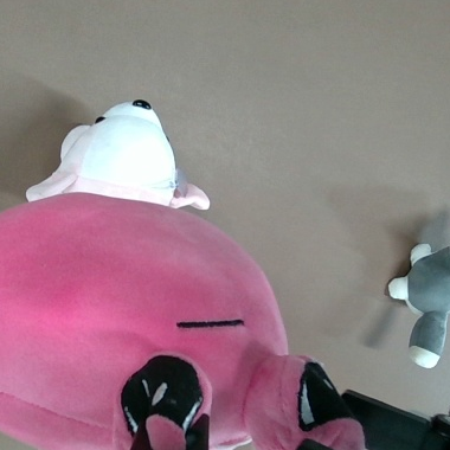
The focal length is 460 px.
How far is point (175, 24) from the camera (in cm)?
50.7
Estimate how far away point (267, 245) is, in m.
0.672
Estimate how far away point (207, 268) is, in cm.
20.3
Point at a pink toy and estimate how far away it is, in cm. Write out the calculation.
Pixel: (87, 317)
Opposite edges: (15, 437), (265, 278)
Size in the image = √((265 - 15)² + (437 - 278)²) = 296 px
Physical size ≈ 12.6 cm
Distance from the camera = focal length × physical size / size in the image = 460 × 12.6 / 296 = 19.6 cm
